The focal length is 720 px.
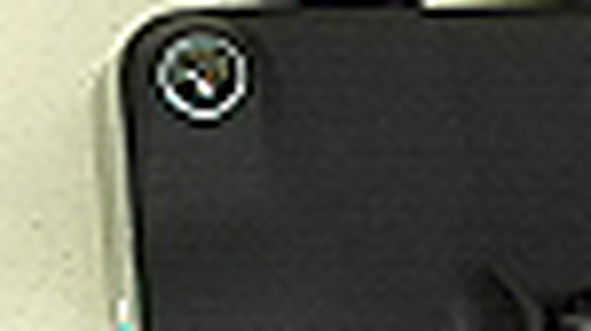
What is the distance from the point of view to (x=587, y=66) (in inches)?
22.02

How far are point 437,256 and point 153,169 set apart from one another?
0.184 m

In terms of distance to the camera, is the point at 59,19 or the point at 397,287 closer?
the point at 397,287

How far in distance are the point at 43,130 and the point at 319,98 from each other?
36.7 centimetres

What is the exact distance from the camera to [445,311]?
1.437 feet

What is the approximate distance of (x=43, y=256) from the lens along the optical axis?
28.09 inches

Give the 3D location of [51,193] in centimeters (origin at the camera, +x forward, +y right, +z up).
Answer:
(72.4, -23.3, -2.6)

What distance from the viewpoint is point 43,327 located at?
0.703 meters

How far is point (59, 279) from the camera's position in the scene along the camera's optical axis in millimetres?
711

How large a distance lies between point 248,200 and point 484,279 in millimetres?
157

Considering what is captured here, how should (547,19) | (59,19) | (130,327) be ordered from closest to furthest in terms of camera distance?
(130,327) → (547,19) → (59,19)

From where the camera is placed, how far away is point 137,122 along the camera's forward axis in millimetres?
453

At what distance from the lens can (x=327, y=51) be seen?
1.587 ft

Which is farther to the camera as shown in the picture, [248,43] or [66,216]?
[66,216]

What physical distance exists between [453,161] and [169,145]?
0.183m

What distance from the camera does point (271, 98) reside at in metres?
0.470

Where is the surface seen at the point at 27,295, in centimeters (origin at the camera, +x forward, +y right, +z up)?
(70.6, -24.8, -12.1)

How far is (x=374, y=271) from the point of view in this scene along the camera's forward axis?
0.445 metres

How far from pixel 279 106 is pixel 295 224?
0.258ft

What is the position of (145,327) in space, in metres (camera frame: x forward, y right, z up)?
(0.427, -0.085, -0.093)

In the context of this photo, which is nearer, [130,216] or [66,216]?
[130,216]

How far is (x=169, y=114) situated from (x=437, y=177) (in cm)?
17.6

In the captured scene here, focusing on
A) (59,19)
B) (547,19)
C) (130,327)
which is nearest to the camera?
(130,327)
